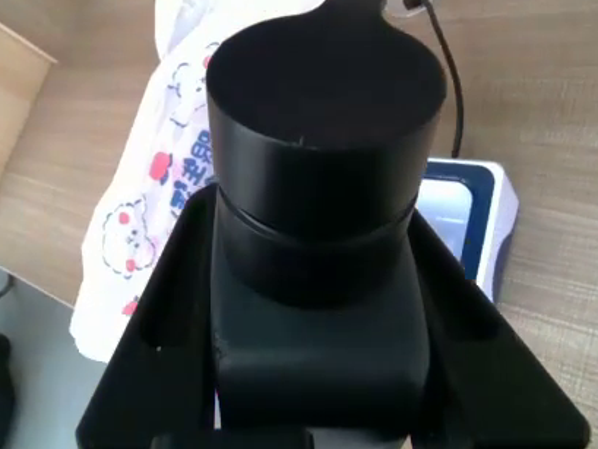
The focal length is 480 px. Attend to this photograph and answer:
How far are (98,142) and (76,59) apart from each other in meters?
0.189

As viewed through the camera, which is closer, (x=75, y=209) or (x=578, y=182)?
(x=578, y=182)

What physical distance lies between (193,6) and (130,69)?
0.238 metres

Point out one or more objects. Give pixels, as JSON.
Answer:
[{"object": "handheld scanner", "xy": [320, 183]}]

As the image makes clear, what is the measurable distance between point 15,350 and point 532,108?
169.6 cm

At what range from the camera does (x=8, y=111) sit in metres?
0.715

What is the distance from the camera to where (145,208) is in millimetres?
415

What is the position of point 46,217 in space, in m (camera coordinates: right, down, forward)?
(-0.342, -0.010, 0.611)

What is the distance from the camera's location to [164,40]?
1.428 feet

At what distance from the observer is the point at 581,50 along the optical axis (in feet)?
1.203

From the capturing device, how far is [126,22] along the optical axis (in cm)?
65.9

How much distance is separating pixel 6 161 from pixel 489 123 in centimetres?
70.3

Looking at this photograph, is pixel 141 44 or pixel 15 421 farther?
pixel 15 421

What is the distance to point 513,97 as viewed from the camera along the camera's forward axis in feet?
1.243

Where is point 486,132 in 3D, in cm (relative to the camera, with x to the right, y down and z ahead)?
(14.3, -7.1, 38.0)

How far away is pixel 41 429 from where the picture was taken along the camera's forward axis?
1.355m

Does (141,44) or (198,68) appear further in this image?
(141,44)

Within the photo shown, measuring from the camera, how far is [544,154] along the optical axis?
356 millimetres
